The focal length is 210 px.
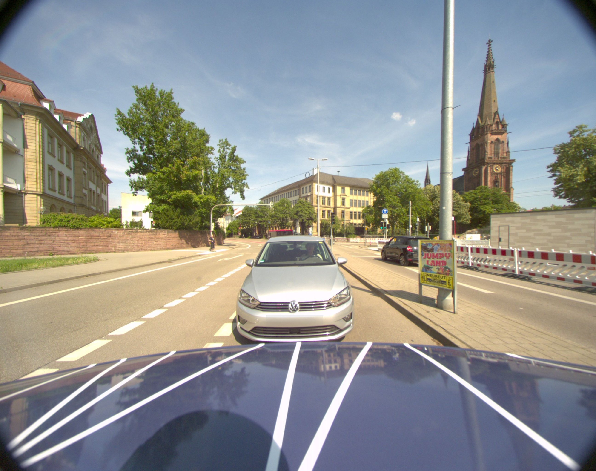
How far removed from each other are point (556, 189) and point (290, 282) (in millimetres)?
56715

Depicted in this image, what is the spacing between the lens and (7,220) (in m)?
21.8

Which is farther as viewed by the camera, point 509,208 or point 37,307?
point 509,208

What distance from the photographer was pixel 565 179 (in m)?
37.5

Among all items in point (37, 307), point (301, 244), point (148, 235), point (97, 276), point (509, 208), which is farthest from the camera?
point (509, 208)

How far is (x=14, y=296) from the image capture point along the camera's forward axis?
6521 millimetres

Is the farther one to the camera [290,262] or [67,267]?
[67,267]

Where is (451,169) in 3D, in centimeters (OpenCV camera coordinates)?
(262, -118, 359)

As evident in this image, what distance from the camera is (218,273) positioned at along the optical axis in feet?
32.1

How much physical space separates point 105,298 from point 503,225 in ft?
62.4

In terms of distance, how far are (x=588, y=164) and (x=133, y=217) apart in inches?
4185

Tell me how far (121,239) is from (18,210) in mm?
14035

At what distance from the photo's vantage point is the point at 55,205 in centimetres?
2602

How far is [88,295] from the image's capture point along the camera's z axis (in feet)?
21.2

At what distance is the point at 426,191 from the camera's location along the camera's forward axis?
195 feet

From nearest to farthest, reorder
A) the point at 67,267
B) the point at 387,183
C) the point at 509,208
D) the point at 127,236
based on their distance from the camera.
the point at 67,267
the point at 127,236
the point at 387,183
the point at 509,208

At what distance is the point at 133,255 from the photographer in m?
17.6

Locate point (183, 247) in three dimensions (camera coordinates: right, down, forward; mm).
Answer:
(-14063, 1179, 25398)

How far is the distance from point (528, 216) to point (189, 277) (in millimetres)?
17769

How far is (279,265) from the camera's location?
16.4 ft

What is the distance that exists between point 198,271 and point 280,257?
24.0 ft

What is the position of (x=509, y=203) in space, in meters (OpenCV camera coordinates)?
(72.30, -11.87, 72.08)
